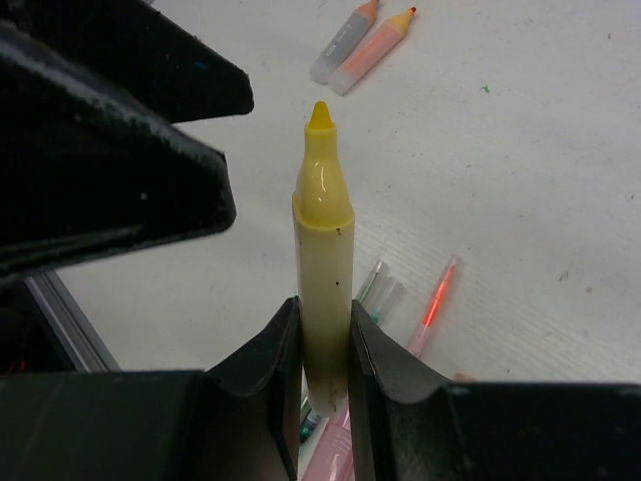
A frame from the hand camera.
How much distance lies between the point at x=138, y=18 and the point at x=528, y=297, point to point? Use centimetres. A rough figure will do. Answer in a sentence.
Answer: The distance from the point at x=138, y=18 to the point at x=528, y=297 is 25 centimetres.
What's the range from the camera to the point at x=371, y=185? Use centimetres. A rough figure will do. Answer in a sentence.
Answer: The z-distance from the camera to the point at x=371, y=185 is 32 centimetres.
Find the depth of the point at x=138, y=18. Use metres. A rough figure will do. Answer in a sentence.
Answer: Seen from the camera, the point at x=138, y=18 lies at a depth of 0.11 metres.
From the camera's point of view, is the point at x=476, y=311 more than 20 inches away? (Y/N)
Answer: N.
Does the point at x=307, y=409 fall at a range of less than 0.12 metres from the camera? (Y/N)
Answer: N.
